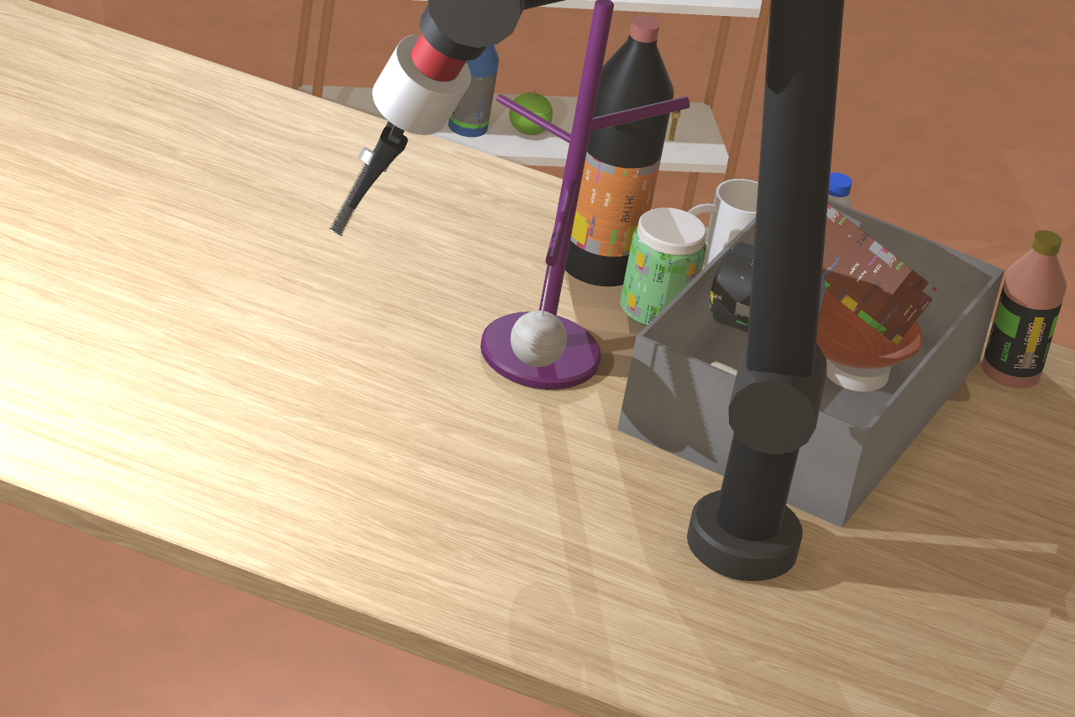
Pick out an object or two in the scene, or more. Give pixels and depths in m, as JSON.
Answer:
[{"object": "jar", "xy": [661, 261], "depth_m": 3.756}, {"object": "ball", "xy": [538, 338], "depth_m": 3.504}]

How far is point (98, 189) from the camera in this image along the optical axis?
3.871 meters

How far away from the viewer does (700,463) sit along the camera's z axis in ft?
11.866

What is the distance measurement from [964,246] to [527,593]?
8.083 ft

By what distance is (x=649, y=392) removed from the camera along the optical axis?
11.828 ft

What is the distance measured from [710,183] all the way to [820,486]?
7.391 feet

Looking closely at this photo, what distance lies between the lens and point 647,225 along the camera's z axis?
3.769m

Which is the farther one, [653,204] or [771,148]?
[653,204]

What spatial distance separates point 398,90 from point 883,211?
2.636 meters

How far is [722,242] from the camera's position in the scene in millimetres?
3895

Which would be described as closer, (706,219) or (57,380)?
(57,380)

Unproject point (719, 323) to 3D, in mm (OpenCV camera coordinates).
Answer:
(198, -38, 3820)

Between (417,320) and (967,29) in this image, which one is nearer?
(417,320)

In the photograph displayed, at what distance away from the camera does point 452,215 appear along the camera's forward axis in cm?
393.6

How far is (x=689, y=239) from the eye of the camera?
3758 millimetres

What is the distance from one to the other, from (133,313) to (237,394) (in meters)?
0.169

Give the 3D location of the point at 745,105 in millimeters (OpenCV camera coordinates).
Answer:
(308, -376, 5205)

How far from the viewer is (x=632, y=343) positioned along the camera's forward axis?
3781 mm
